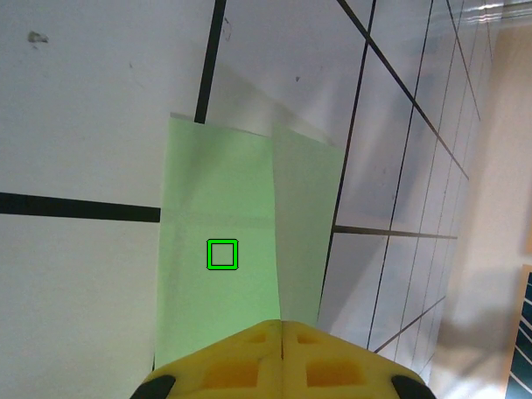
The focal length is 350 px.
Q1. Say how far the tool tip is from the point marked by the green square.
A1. 1.3 inches

